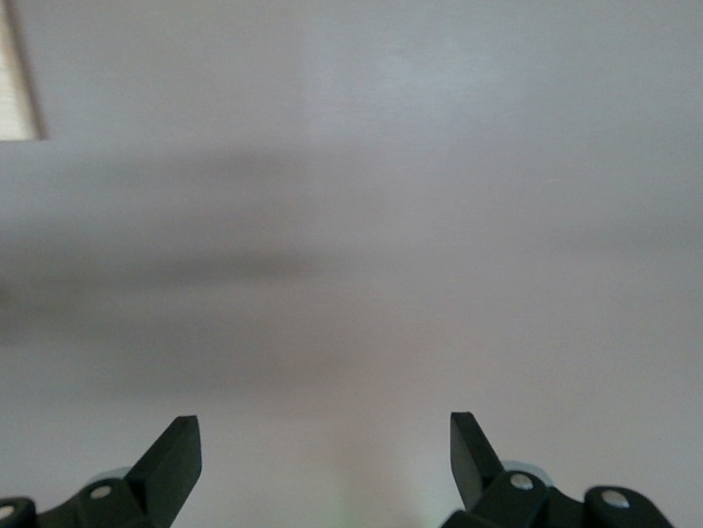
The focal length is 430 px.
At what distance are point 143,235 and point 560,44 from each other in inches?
19.20

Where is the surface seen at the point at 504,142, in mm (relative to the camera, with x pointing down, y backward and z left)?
(-133, -457, -162)

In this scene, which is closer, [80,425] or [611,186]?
[611,186]

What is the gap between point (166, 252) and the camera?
48.1 cm

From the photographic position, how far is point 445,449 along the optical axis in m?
0.588

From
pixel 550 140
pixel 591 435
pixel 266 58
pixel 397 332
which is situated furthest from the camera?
pixel 591 435

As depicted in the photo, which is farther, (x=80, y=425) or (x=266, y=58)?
(x=80, y=425)

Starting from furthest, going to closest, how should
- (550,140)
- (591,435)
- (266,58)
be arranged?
(591,435) > (550,140) > (266,58)

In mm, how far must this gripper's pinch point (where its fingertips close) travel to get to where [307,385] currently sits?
396

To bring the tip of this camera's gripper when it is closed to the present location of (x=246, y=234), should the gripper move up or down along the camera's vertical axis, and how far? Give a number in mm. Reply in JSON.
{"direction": "up", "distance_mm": 94}

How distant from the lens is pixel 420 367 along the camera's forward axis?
545 millimetres

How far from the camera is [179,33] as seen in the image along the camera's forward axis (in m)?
0.411

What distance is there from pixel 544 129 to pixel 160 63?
402 mm

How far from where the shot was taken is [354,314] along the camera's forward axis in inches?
20.30

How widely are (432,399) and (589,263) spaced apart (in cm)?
26.0

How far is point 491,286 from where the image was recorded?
0.512 metres

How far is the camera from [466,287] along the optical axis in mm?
511

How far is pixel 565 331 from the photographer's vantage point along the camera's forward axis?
1.758 feet

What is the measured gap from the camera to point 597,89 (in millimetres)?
443

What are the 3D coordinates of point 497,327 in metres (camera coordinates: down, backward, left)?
(0.077, -0.530, -0.178)

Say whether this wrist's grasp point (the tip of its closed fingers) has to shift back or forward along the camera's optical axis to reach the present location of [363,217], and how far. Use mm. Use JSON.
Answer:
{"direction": "forward", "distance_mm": 314}

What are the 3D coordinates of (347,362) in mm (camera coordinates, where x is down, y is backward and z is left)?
(122, -537, 8)

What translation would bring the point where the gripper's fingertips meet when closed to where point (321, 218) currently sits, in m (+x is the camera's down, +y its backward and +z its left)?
(-0.113, -0.312, 0.026)

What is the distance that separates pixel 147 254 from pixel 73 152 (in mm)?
128

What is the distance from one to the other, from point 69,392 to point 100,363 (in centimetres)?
6.1

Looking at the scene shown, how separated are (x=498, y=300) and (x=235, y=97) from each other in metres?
0.376

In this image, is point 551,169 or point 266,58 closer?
point 266,58
